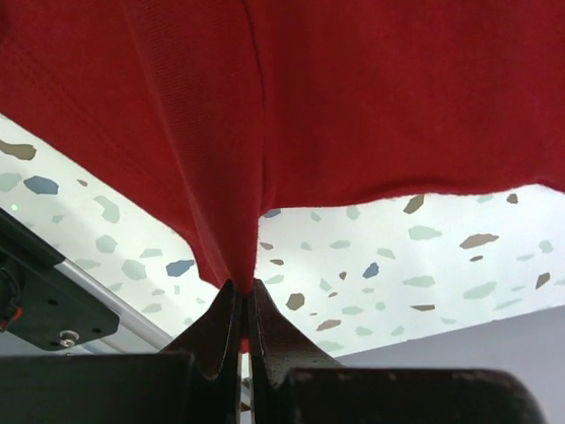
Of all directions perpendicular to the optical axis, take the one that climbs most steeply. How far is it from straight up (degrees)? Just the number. 46
